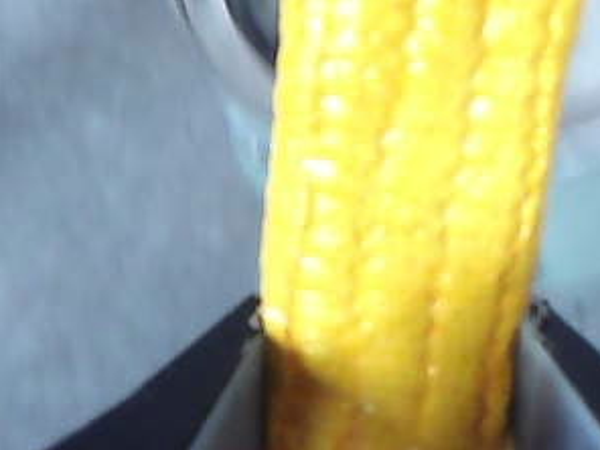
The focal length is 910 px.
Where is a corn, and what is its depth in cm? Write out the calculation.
Location: (426, 63)
Edge pixels: (275, 120), (553, 146)
Size in pixels = sqrt((553 - 275)^2 + (146 - 120)^2) = 279 px
True size ≈ 3.5 cm
Depth = focal length * true size / size in pixels = 910 * 3.5 / 279 = 11.4 cm
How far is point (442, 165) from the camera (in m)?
0.110
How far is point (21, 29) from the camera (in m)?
0.521
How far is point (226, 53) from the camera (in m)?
0.318
